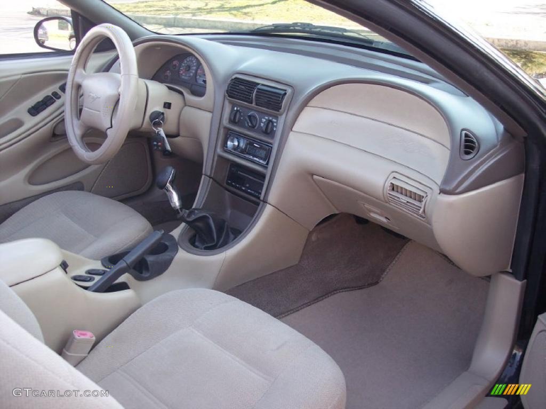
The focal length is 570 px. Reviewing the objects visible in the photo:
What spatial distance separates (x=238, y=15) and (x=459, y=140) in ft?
5.45

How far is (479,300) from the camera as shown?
7.74ft

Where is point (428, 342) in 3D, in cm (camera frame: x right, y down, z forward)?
(62, 55, 227)

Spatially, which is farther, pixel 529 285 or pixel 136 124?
pixel 136 124

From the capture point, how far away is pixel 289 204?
2330 mm

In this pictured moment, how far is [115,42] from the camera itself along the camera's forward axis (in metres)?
2.23

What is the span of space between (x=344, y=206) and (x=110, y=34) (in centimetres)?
115

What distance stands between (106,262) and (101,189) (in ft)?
3.23

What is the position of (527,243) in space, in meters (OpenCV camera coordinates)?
(0.75, 0.12, 1.68)

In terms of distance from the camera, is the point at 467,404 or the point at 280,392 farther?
the point at 467,404

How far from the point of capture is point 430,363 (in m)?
2.17

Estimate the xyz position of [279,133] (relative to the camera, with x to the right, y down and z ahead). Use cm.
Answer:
(2, -27, 222)

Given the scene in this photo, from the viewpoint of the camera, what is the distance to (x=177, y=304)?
1647mm

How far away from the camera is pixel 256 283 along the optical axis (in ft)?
7.95

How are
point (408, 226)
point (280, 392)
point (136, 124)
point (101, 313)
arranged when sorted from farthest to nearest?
point (136, 124)
point (408, 226)
point (101, 313)
point (280, 392)

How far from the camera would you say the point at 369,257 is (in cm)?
263

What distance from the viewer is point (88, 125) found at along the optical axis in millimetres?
2441

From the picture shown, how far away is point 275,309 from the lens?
93.9 inches

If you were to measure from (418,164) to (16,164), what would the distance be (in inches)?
76.1

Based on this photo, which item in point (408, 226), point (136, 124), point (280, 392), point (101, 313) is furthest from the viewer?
point (136, 124)

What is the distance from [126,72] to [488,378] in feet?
5.60

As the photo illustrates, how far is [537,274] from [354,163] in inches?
26.2

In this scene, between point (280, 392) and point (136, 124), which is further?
point (136, 124)
